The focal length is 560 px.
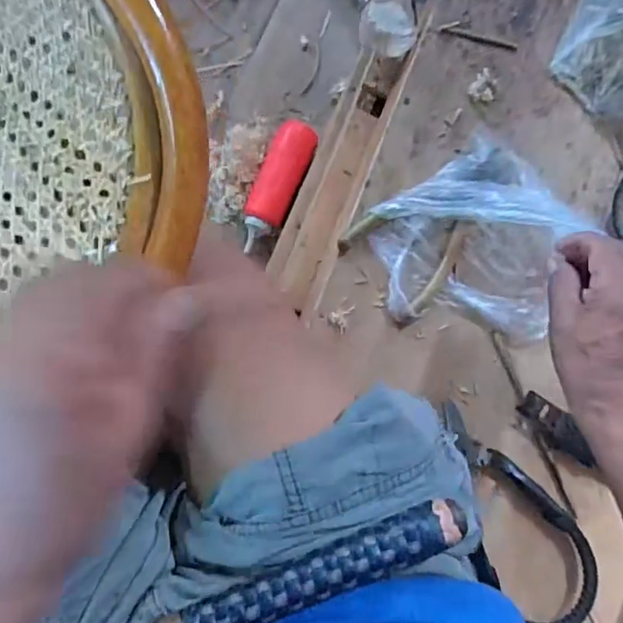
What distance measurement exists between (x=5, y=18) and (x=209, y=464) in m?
0.295

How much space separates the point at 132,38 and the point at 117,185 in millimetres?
75

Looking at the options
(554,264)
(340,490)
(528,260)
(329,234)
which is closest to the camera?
(340,490)

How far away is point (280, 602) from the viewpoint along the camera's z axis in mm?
311

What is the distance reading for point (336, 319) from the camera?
47.3 cm

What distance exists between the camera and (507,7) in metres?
0.509

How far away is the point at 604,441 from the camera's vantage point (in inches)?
14.19

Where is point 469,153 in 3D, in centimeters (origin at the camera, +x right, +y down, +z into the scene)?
(13.5, -13.5, 48.8)

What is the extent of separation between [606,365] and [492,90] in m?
0.269

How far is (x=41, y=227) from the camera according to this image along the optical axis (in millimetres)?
319

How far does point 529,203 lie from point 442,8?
19.7 cm

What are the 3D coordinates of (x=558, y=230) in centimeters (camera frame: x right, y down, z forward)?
(21.0, -6.9, 48.5)

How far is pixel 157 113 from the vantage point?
297mm

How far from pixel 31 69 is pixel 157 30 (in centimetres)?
9.7

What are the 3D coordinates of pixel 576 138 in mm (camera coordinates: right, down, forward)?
(239, -157, 519)

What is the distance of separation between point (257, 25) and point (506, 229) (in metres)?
0.489

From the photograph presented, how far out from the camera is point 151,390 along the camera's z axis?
0.714 feet

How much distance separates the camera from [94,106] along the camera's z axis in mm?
314

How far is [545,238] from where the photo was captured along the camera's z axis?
1.619 feet

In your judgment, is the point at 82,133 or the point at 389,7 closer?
the point at 82,133

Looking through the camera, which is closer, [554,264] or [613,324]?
[613,324]

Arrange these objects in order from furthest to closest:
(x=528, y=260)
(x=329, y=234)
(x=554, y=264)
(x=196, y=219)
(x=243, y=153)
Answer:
1. (x=243, y=153)
2. (x=329, y=234)
3. (x=528, y=260)
4. (x=554, y=264)
5. (x=196, y=219)

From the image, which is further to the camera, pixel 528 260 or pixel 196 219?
pixel 528 260
